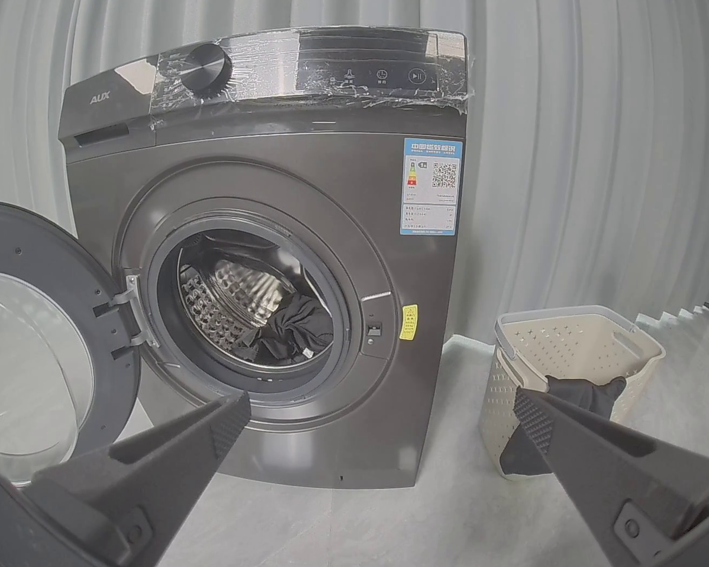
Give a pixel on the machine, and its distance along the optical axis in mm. 381,428, 465 mm
